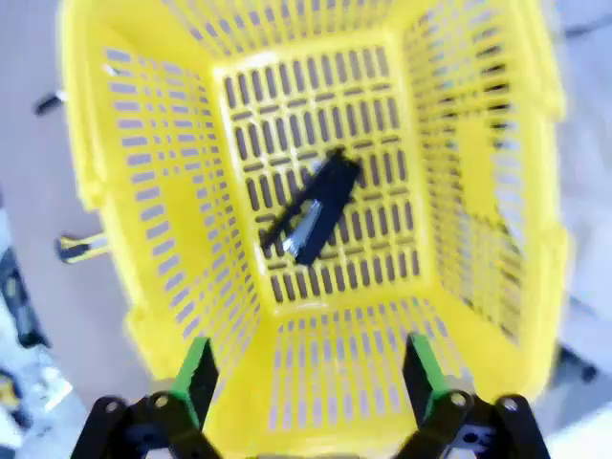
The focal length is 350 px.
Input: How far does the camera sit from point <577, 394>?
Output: 43.1 cm
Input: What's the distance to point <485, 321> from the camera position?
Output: 25.5 cm
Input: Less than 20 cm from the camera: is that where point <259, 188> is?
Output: no
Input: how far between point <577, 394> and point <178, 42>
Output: 74.7 cm
